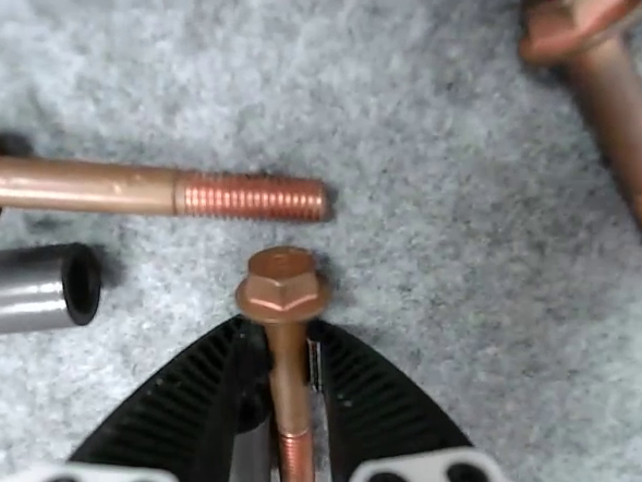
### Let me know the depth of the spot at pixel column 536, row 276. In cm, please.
The camera is 11.4 cm from the spot at pixel column 536, row 276.

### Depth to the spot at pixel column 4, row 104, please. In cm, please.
Maybe 9.0 cm.

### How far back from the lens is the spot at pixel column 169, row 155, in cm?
Its depth is about 9.6 cm.

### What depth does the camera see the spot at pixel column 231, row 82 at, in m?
Estimated at 0.090 m.

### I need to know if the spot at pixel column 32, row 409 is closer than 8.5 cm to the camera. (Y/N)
N

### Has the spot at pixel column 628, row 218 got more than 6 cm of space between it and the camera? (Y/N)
Y

